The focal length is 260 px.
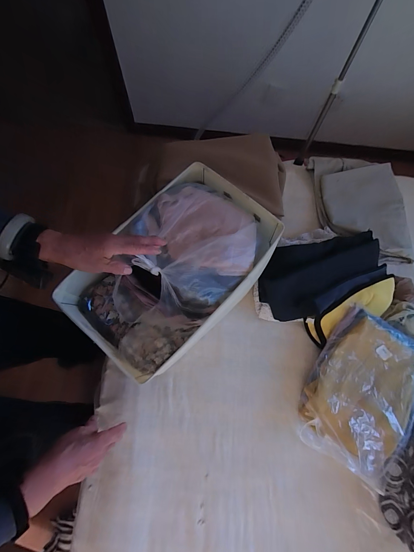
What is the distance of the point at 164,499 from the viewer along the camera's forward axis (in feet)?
1.955

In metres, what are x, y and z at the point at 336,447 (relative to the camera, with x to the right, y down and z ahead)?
(0.279, 0.370, 0.558)

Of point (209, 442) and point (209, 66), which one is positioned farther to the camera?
point (209, 66)

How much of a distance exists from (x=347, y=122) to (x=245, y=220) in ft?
3.644

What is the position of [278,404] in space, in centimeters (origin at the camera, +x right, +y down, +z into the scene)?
(18.2, 32.9, 66.2)

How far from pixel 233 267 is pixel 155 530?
0.614m

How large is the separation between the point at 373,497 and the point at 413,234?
0.738 meters

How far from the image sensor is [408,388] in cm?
62.9

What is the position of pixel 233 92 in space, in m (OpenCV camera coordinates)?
(0.100, -0.697, 0.981)

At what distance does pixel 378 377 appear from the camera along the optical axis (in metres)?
0.646

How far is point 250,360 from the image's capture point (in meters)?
0.699

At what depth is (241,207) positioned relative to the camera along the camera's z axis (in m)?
0.639

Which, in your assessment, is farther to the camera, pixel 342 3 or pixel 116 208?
pixel 116 208

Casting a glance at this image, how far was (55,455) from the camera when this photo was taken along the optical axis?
379 mm

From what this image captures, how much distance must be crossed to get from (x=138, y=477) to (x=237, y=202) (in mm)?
693

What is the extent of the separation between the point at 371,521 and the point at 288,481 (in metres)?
0.198

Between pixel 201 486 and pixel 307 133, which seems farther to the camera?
pixel 307 133

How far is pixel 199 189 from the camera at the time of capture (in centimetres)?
64.1

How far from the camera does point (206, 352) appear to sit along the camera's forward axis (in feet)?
2.297

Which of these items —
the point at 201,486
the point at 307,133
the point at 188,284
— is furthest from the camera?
the point at 307,133

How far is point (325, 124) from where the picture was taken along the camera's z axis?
4.313ft

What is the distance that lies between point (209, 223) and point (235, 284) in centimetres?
15.4

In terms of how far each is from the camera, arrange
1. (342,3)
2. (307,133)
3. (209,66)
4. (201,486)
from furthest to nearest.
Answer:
(307,133), (209,66), (342,3), (201,486)
